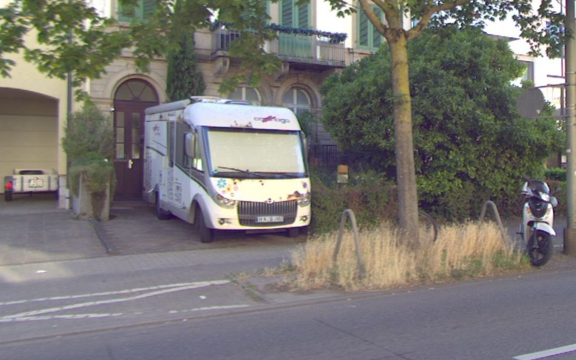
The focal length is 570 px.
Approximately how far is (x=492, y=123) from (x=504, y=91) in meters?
0.81

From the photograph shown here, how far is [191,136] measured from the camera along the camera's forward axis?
11.7 meters

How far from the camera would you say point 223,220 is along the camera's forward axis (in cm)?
1097

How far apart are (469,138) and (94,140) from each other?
9529mm

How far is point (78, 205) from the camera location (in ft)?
47.7

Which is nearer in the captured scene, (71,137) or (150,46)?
(150,46)

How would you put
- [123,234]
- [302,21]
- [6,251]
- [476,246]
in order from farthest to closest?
1. [302,21]
2. [123,234]
3. [6,251]
4. [476,246]

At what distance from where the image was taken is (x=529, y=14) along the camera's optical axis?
9382 millimetres

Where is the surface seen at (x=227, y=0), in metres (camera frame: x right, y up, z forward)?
(-0.67, 1.97, 6.61)

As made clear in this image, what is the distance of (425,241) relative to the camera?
8.54m

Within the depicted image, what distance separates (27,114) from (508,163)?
16855 mm

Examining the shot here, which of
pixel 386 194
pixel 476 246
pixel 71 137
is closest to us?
pixel 476 246

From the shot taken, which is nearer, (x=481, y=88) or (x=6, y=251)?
(x=6, y=251)

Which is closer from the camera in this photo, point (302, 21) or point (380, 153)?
point (380, 153)

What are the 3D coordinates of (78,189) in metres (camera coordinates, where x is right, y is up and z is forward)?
(-4.88, -0.18, 14.50)

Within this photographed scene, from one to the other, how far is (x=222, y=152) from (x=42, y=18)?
451 centimetres

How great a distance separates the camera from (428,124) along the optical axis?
1339 centimetres

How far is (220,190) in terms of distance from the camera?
10.9m

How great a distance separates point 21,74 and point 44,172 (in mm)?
3263

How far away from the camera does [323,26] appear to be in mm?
18976

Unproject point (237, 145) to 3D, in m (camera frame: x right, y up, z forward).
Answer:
(-0.96, 0.66, 11.62)

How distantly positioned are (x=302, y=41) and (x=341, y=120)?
5.98 meters

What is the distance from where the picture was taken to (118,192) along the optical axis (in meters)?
17.7
